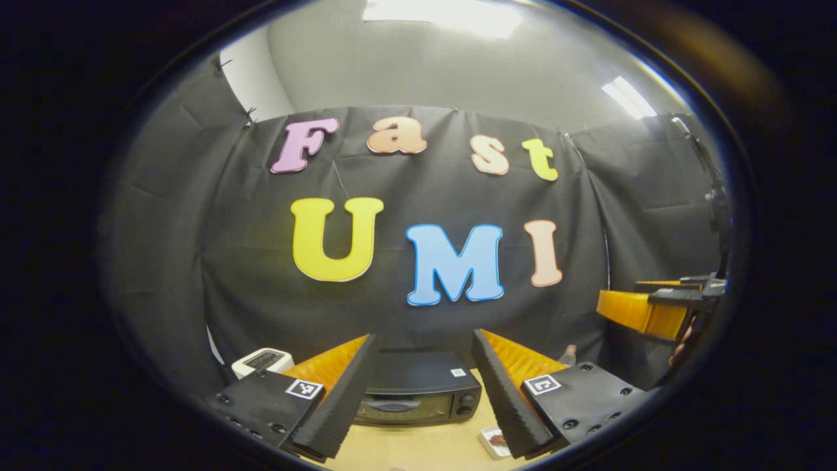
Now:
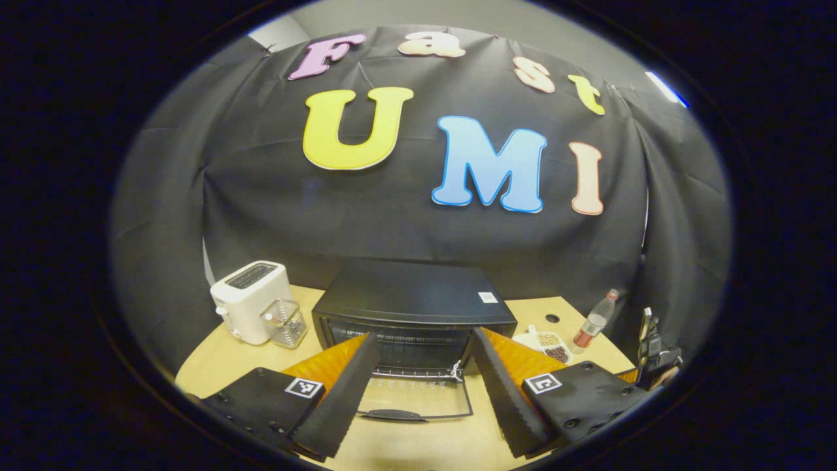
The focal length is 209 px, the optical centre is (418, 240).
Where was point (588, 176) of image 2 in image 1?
[545, 251]
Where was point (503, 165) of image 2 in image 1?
[465, 264]
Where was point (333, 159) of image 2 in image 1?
[321, 271]
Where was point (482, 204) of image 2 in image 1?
[451, 300]
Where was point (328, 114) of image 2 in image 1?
[312, 226]
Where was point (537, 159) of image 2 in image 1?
[495, 251]
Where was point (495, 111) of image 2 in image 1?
[455, 210]
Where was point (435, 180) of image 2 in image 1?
[408, 286]
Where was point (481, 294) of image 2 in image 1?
[453, 371]
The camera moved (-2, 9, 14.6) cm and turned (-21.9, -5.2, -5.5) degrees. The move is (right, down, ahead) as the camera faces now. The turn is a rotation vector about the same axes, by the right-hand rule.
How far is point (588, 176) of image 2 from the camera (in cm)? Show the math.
Match in image 1: (545, 251)
Lens distortion: too large to triangulate
Depth by eye ≈ 54.1 cm
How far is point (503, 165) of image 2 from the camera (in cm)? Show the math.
Match in image 1: (465, 264)
Lens distortion: too large to triangulate
Depth by eye ≈ 54.9 cm
